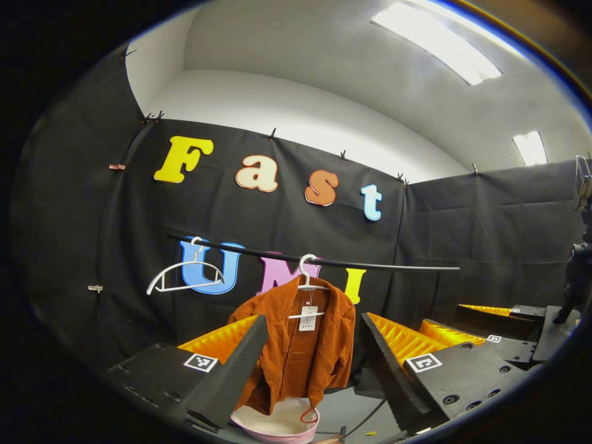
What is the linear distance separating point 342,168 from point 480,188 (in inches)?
37.65

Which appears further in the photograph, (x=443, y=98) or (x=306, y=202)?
(x=443, y=98)

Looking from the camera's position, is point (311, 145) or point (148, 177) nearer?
point (148, 177)

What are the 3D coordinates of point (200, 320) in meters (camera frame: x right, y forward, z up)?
(-0.513, 0.818, -0.574)

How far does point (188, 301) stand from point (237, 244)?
1.437ft

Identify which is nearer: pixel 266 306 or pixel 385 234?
pixel 266 306

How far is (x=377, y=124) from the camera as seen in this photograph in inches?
71.68

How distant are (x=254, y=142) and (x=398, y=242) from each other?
118.9 centimetres

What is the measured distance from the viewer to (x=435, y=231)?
0.95 meters

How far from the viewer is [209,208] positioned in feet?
3.03

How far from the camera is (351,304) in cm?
53.8

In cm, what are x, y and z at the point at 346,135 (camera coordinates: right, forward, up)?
(47.3, 169.1, 94.7)

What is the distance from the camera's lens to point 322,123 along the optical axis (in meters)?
1.65

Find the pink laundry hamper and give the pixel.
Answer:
[277,425]

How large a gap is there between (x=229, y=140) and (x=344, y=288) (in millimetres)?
1199

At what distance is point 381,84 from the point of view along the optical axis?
1477 millimetres

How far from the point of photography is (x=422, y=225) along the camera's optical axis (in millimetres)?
1062

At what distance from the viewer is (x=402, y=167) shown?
1.78 m
